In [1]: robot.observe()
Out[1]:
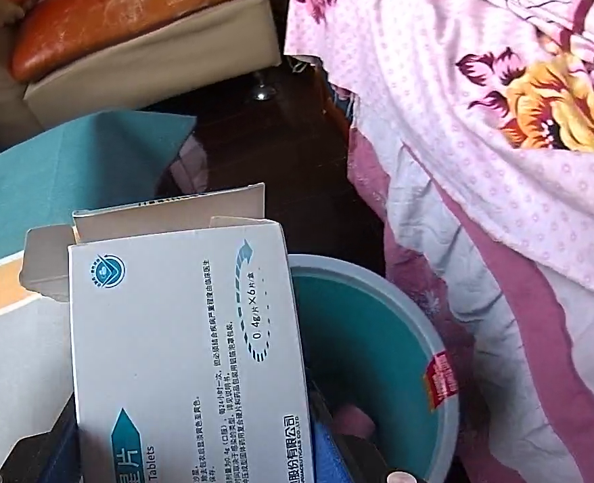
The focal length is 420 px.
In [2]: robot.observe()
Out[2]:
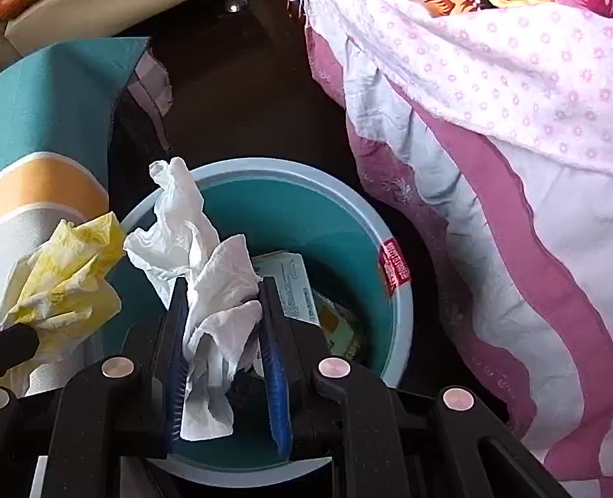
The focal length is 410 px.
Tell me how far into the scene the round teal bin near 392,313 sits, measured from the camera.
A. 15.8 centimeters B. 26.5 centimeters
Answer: B.
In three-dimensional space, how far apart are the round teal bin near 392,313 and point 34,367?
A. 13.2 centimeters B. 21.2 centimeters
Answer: B.
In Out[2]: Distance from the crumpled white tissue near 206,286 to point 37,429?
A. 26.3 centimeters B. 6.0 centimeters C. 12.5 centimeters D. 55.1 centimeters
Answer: B.
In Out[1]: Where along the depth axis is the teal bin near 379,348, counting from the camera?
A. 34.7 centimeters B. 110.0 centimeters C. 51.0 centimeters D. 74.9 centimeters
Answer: A.
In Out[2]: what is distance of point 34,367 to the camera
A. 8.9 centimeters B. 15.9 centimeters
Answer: B.
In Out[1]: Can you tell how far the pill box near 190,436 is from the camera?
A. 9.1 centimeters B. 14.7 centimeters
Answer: A.
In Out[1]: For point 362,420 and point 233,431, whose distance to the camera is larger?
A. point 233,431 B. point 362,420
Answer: B.
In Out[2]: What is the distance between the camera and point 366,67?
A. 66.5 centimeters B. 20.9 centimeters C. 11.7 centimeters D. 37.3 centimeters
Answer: D.
